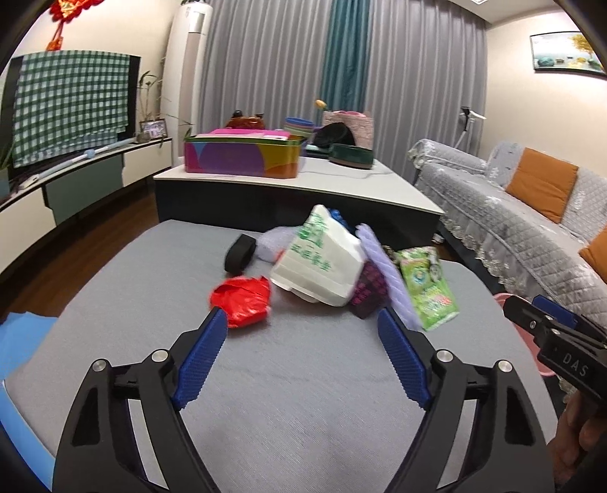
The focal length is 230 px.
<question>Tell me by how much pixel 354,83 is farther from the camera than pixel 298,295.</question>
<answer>1424 mm</answer>
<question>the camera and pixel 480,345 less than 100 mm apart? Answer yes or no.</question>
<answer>no</answer>
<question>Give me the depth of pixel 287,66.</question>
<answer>1672 mm</answer>
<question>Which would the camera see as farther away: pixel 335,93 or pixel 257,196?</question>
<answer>pixel 335,93</answer>
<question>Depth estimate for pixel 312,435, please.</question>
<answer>149 mm</answer>
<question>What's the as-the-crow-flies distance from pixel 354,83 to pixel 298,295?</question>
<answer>2151 mm</answer>
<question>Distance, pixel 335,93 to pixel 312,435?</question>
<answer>2239 mm</answer>
